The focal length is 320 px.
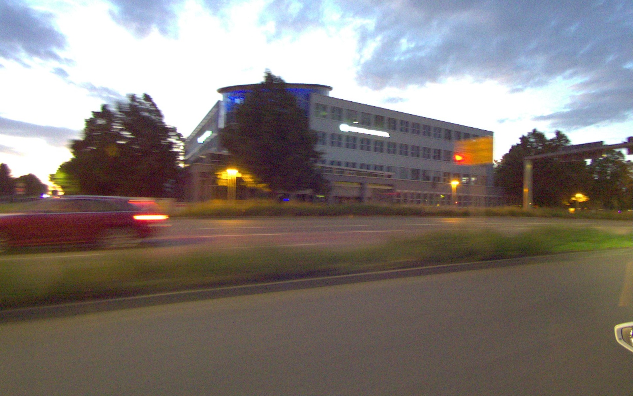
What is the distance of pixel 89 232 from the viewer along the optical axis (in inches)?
337

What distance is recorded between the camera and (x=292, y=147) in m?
28.5

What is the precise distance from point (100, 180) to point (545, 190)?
5800 cm

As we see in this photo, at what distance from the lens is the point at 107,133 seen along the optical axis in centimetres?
3298

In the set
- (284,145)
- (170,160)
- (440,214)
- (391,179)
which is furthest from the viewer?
(391,179)

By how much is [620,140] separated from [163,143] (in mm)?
42996

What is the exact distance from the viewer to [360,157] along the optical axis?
48.1 m

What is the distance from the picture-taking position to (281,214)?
78.6 ft

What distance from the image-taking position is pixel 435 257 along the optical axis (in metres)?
6.95

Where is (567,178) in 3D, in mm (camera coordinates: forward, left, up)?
(46083, -35244, 2947)

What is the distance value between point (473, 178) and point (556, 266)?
58.6 m

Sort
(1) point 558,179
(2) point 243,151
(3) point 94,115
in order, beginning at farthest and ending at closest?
1. (1) point 558,179
2. (3) point 94,115
3. (2) point 243,151

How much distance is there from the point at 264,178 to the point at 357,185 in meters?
17.3

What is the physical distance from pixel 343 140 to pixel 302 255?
137ft

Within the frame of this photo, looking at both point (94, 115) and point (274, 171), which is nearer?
point (274, 171)

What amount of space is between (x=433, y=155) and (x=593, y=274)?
51.6 m

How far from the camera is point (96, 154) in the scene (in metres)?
34.5

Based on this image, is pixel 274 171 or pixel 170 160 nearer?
pixel 274 171

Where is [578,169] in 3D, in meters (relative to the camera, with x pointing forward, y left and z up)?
(47.96, -38.31, 4.35)

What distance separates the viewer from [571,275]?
22.1 feet

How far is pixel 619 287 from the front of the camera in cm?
591

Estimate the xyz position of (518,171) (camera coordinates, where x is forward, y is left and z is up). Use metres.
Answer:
(54.91, -33.68, 4.77)

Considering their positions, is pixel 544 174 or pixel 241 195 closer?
pixel 241 195
